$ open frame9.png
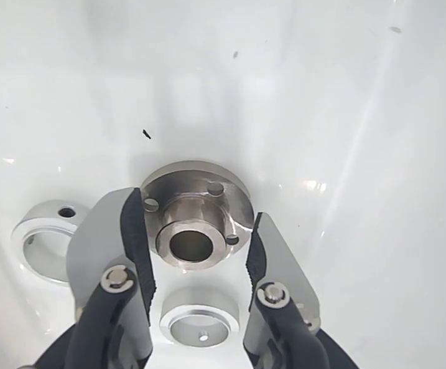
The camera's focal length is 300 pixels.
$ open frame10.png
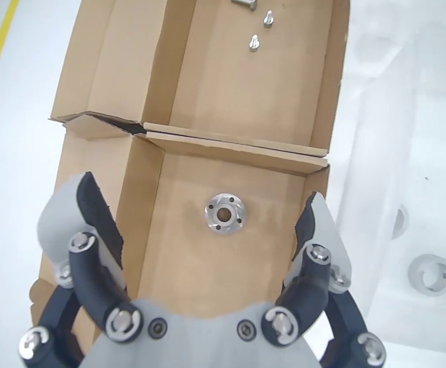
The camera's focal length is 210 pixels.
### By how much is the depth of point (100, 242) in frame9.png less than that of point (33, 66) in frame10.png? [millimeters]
1026

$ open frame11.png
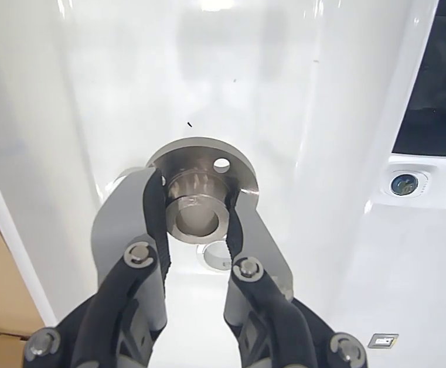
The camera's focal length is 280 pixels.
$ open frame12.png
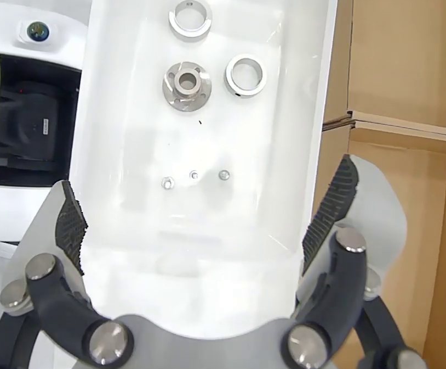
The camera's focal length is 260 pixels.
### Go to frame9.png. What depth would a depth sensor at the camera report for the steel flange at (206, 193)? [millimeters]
125

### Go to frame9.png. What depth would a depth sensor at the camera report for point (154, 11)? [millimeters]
102

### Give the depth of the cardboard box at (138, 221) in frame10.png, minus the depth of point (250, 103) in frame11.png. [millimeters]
77

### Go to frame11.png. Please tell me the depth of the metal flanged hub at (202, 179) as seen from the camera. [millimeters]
126

